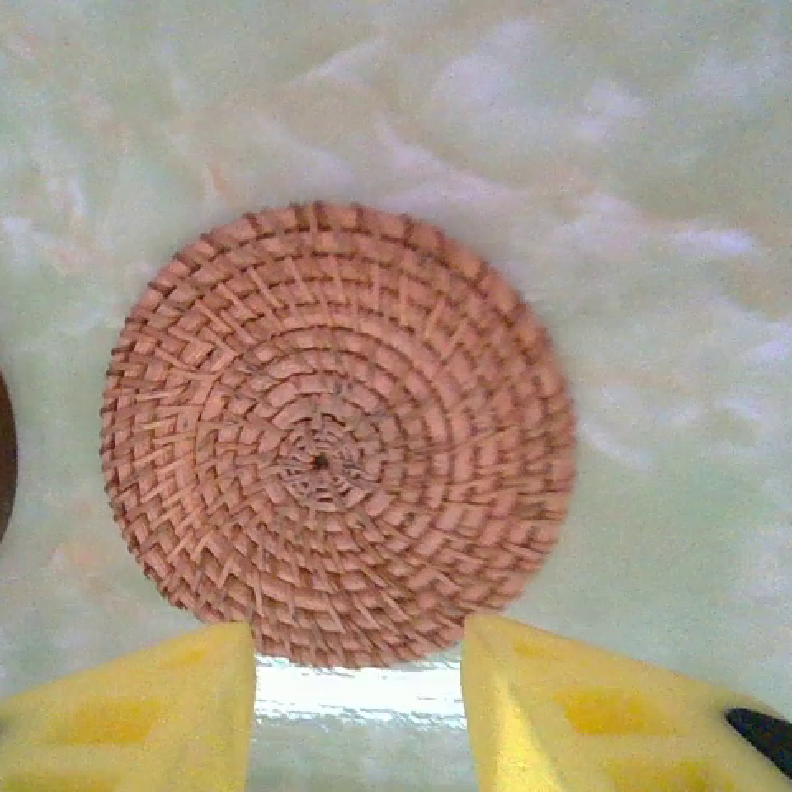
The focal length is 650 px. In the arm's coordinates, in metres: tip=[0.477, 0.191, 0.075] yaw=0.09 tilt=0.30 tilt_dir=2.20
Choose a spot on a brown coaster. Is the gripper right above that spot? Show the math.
Brown coaster: at (335, 452)
Where the gripper would land: (393, 518)
Offset right in the image: about -0.013 m
Offset up in the image: about 0.015 m
Image right, in the arm's axes = (cos(yaw), sin(yaw)) = (cos(0.09), sin(0.09)) = (0.996, 0.090)
Image up, in the arm's axes = (-sin(yaw), cos(yaw)) = (-0.090, 0.996)
Move = offset right * image right + offset up * image up = -0.013 * (0.996, 0.090) + 0.015 * (-0.090, 0.996) = (-0.014, 0.014) m
Goal = tip + move = (0.477, 0.191) + (-0.014, 0.014) = (0.463, 0.205) m
Length of the move = sqrt((-0.014)^2 + 0.014^2) = 0.01980 m
Lined up (within 0.02 m)? 0.01980 < 0.02, so yes
